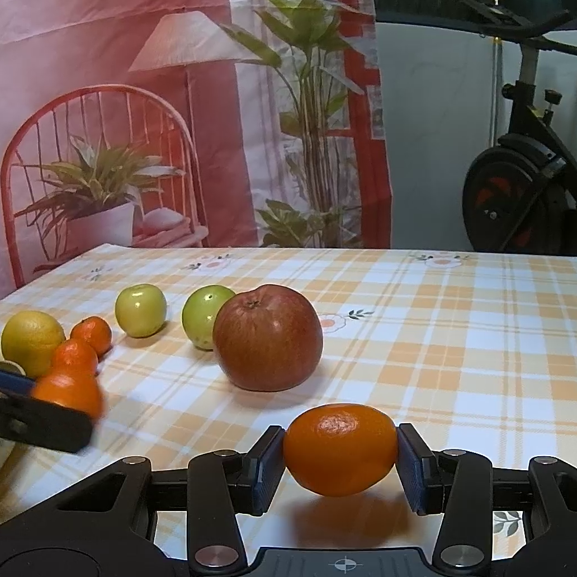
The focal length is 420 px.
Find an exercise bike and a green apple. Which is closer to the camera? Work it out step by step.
Exercise bike: pixel (528, 198), depth ≈ 110.4 cm
Green apple: pixel (199, 312), depth ≈ 28.2 cm
Compare the depths: 28.2 < 110.4
Answer: green apple
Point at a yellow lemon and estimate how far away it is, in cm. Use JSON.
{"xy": [31, 335], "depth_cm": 26.6}
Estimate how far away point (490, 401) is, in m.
0.220
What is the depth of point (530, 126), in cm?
103.4
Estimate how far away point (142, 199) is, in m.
0.726
